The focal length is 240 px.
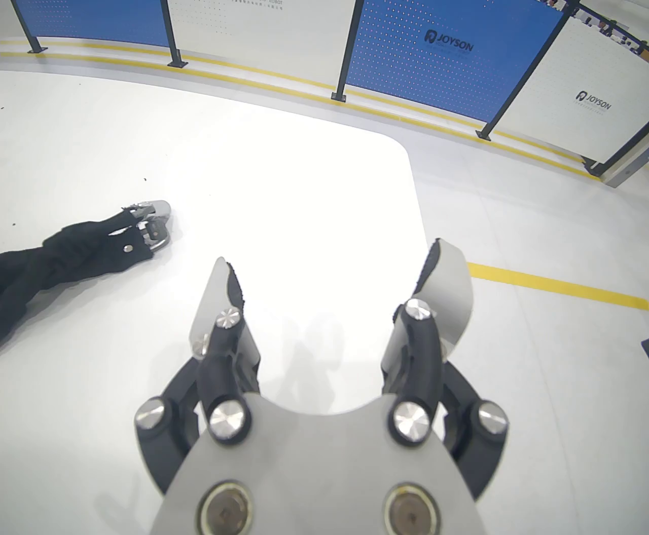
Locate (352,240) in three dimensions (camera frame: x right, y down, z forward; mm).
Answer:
(34, -21, 286)

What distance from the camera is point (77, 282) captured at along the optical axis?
0.201m

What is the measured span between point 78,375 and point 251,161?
28.5cm

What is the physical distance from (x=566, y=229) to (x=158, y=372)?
245.3cm

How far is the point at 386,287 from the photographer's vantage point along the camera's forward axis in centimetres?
25.9

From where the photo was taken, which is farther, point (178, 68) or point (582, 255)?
point (178, 68)

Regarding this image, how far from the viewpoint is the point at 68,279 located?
0.620ft

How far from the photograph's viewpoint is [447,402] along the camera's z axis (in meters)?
0.080

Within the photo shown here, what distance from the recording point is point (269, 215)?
0.928 ft

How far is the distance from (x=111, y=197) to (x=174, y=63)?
2712 mm

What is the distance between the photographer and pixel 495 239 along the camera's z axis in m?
1.487

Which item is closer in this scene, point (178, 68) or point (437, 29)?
point (437, 29)

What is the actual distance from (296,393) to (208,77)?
263.6 centimetres

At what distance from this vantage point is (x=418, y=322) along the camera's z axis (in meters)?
0.081

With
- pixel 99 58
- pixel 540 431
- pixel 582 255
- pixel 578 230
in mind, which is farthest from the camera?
pixel 99 58

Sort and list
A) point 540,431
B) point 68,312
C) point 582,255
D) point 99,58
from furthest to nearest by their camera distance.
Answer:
1. point 99,58
2. point 582,255
3. point 540,431
4. point 68,312

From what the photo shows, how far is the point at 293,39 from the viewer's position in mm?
1894

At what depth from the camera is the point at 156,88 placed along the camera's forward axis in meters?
0.383

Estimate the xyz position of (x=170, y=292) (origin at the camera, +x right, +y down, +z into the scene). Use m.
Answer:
(-0.137, 0.030, 0.214)

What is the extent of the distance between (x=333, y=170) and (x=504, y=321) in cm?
125.2

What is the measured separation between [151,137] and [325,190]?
250mm

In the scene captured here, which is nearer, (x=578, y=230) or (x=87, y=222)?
(x=87, y=222)

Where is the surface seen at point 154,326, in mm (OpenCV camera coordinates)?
(-139, 56, 196)
